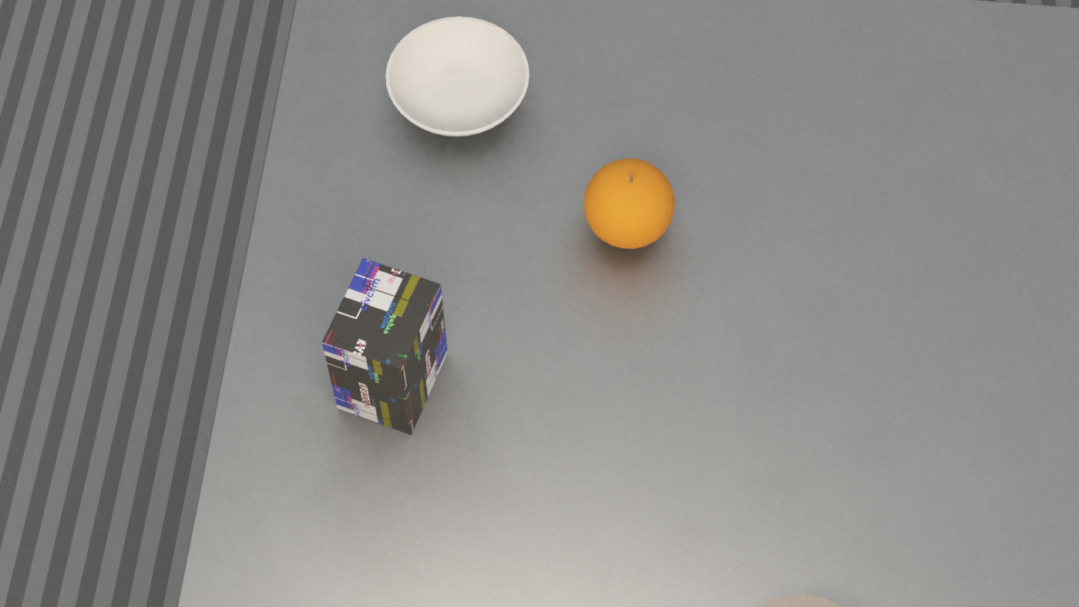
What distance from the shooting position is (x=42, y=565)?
207.1 centimetres

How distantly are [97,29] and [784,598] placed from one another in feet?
4.739

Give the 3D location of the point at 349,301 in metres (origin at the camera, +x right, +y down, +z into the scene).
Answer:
(-0.141, -0.001, 1.368)

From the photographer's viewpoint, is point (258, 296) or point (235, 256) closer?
point (258, 296)

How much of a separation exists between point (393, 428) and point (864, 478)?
370 mm

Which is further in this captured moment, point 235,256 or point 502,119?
point 235,256

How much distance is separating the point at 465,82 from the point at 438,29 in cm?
5.1

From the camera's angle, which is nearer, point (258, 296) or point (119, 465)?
point (258, 296)

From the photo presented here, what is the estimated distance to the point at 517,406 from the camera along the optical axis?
1.459 meters

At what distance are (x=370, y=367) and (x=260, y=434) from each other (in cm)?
13.9

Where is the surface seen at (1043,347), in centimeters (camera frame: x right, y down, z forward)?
(40.6, 3.6, 148.3)

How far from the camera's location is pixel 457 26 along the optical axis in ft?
5.252

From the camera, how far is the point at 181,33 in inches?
95.18

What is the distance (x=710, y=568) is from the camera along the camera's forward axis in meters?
1.395

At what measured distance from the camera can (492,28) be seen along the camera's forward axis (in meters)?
1.594

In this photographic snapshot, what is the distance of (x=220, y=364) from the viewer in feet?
7.183

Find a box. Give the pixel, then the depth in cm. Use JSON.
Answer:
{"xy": [386, 346], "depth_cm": 135.1}

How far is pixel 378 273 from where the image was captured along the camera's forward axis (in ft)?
4.526
